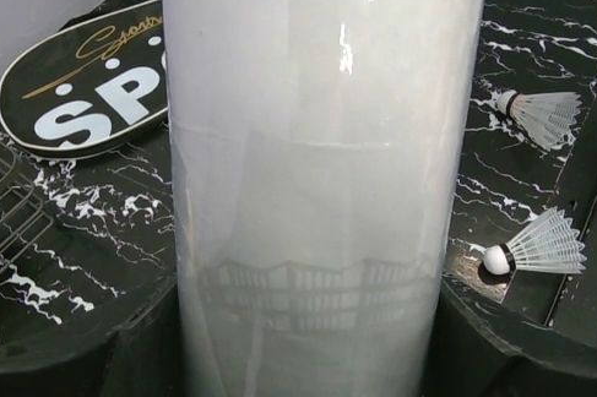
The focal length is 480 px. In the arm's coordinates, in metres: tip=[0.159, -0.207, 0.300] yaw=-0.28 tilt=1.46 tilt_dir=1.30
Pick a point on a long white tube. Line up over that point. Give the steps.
Long white tube: pixel (323, 26)
Where the gripper would land: (305, 267)
Offset right in the picture ≈ 0.012 m
Offset up in the picture ≈ -0.003 m
Picture right, in the arm's axes = (cos(yaw), sin(yaw)) = (cos(-0.28), sin(-0.28)) = (0.961, -0.276)
Picture up, in the arm's axes = (-sin(yaw), cos(yaw)) = (0.276, 0.961)
Move = offset right * picture right + offset up * picture up = 0.012 * (0.961, -0.276) + (-0.003) * (0.276, 0.961) = (0.011, -0.006) m
Goal = tip + move = (0.159, -0.207) + (0.011, -0.006) = (0.170, -0.213) m
Distance to move = sqrt(0.011^2 + (-0.006)^2) = 0.013 m
Lined up before moving (within 0.02 m)? 0.013 < 0.02, so yes
